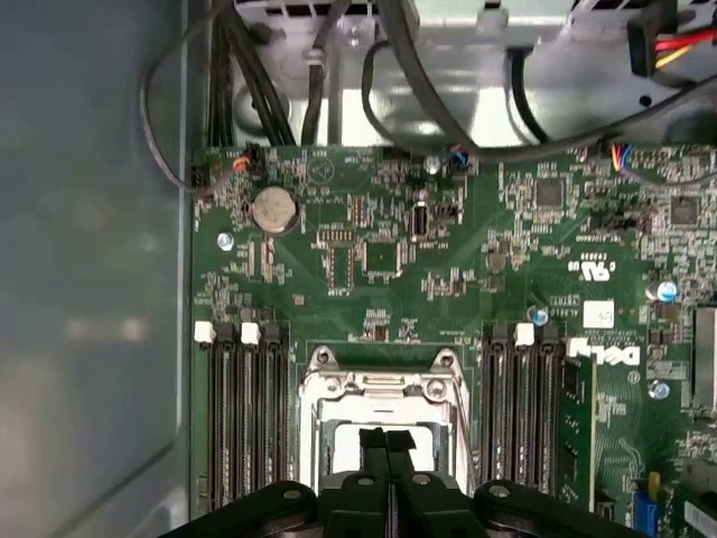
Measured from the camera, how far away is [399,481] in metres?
0.12

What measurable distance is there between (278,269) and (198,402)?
0.07m

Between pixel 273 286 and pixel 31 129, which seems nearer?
pixel 31 129

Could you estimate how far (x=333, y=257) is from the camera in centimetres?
20.2

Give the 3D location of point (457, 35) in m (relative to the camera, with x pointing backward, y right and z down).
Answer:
(-0.123, 0.028, -0.067)

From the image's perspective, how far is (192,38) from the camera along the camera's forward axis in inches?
7.91

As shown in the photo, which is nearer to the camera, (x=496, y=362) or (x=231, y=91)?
(x=496, y=362)

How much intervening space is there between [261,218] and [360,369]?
0.265 ft

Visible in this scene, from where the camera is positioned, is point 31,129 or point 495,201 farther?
point 495,201

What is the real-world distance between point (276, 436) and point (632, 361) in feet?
0.53

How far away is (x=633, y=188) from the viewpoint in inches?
7.61

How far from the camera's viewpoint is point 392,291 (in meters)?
0.20

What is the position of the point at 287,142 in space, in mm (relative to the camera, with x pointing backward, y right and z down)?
(-214, -34, -64)

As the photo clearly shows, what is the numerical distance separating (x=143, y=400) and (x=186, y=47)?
6.07 inches

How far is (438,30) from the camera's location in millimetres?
122

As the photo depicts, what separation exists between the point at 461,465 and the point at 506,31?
6.69 inches

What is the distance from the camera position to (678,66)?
20.3 centimetres

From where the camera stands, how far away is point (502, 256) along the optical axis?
195 mm

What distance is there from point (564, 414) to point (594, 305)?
0.05 m

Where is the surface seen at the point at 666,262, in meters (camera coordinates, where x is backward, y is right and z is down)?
(-0.192, 0.135, -0.005)

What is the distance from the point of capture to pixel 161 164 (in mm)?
172
